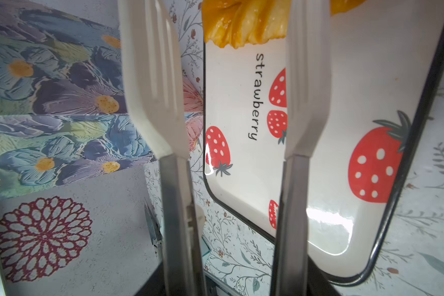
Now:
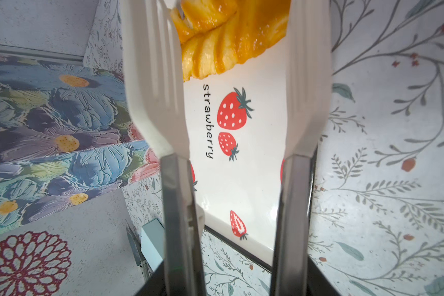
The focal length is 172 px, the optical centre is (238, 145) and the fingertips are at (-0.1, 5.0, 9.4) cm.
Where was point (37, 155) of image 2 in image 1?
[78, 112]
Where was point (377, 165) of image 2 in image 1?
out of view
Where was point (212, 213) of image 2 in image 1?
[248, 201]
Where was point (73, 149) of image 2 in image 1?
[112, 111]
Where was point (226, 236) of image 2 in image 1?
[262, 227]
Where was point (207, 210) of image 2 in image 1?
[239, 197]
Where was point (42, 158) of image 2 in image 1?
[82, 116]
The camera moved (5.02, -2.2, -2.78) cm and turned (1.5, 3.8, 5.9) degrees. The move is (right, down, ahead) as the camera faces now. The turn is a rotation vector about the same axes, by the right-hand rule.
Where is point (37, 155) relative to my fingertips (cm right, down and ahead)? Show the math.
In image 1: (78, 112)
Lens distortion: small, but non-square pixels can throw off triangulation
Depth ~ 20.6 cm
Right of the camera ~ -24.2 cm
Down from the camera ~ 1.1 cm
From the fingertips = (right, down, depth) - fingertips = (-24.2, 1.1, 20.6) - (-0.1, 5.0, 9.4) = (-24.1, -3.9, 11.2) cm
Between the fingers? no
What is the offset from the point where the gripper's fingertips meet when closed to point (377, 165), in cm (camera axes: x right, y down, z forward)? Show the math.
In image 1: out of view, so can't triangulate
Depth ~ 15.0 cm
Right of the camera ~ 12.2 cm
Down from the camera ~ 1.6 cm
From the fingertips = (right, down, depth) - fingertips = (12.2, 1.6, 15.0) - (-0.1, 5.0, 9.4) = (12.3, -3.4, 5.6) cm
Between the fingers? no
